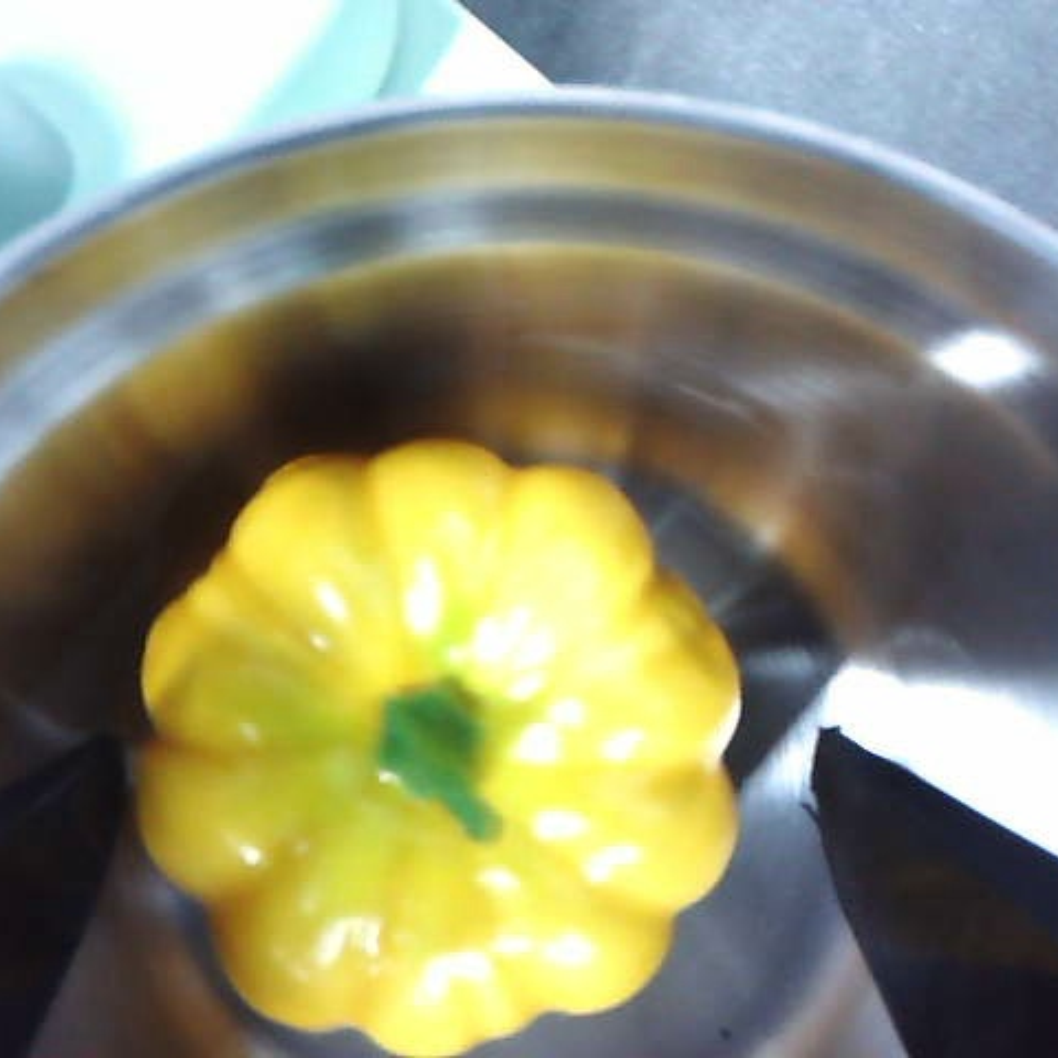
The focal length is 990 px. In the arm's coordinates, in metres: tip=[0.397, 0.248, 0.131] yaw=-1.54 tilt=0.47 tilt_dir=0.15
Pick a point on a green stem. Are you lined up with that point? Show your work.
Green stem: pixel (433, 737)
Going straight down, the gripper lands at: (475, 764)
Error right in the picture: about -0.004 m
Error up in the picture: about 0.005 m
Picture right, in the arm's axes = (cos(yaw), sin(yaw)) = (cos(-1.54), sin(-1.54)) = (0.031, -1.000)
Picture up, in the arm's axes = (-sin(yaw), cos(yaw)) = (1.000, 0.031)
Move = error right * picture right + error up * picture up = -0.004 * (0.031, -1.000) + 0.005 * (1.000, 0.031) = (0.005, 0.004) m
New position = tip + move = (0.397, 0.248) + (0.005, 0.004) = (0.402, 0.252) m
Length of the move = sqrt(0.005^2 + 0.004^2) = 0.006 m
Lined up (within 0.02 m)? 0.006 < 0.02, so yes
